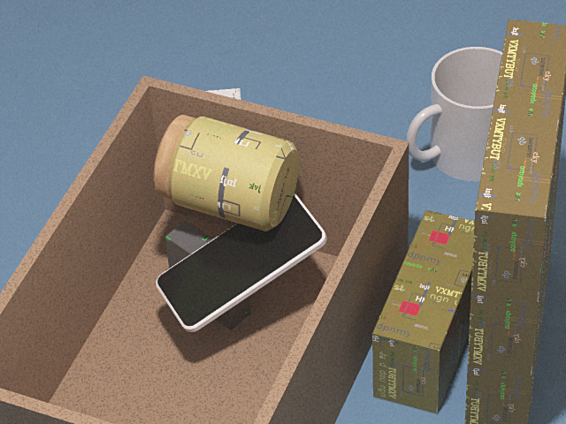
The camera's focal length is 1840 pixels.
Prompt: Along the viewing direction, how far away is the phone at 237,266? In meters, please.
Response: Looks like 1.64 meters.

Prompt: The jar at 226,171 closer than 0.9 meters to the lens?
Response: No

Prompt: How far back from the lens is the box at 425,315? In meters, please.
Response: Close to 1.60 meters.

Prompt: quick q: point 513,195 under 3 meters from the cam?
Response: Yes

Prompt: depth from camera for the mug at 457,121
In meters, please.
Response: The depth is 1.77 meters.

Prompt: Distance, point 513,195 to point 56,199? In meters, please.
Response: They're about 0.58 meters apart.

